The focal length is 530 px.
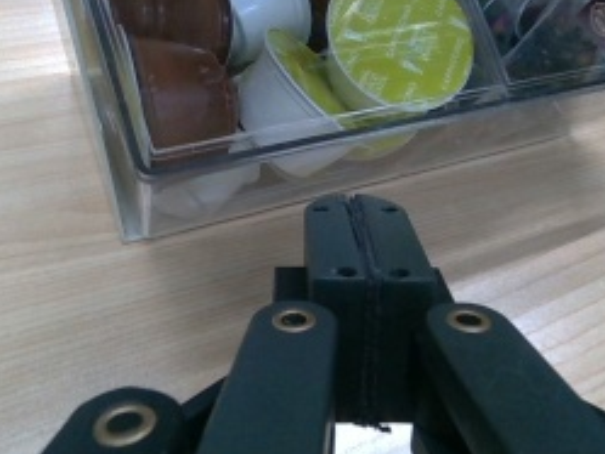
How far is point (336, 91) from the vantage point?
181 mm

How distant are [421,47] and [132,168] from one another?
105mm

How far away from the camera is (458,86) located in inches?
7.12

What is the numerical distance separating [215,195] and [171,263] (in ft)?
0.125

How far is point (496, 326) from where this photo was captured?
0.076 meters

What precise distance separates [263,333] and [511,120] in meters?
0.193

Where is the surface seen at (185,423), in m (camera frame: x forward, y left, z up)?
(0.063, 0.014, -0.024)

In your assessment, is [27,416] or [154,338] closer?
[27,416]

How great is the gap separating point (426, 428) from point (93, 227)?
18.3cm

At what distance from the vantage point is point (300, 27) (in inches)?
8.34

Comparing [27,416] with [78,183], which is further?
[78,183]

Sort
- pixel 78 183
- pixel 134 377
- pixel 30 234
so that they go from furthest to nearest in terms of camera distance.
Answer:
1. pixel 78 183
2. pixel 30 234
3. pixel 134 377

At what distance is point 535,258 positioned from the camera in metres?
0.243

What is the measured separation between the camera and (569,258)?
0.245 metres

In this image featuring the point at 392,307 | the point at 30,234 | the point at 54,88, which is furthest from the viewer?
the point at 54,88

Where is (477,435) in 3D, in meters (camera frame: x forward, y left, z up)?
(0.060, -0.020, -0.024)

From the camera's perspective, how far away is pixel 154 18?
0.590 ft

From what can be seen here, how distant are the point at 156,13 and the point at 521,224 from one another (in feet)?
0.614

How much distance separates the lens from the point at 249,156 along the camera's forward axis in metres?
0.151

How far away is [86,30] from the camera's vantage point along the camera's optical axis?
6.19 inches

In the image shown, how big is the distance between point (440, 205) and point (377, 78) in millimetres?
102

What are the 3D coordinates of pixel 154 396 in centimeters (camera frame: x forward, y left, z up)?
(6.5, 1.8, -2.1)

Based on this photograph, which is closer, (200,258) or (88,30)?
(88,30)
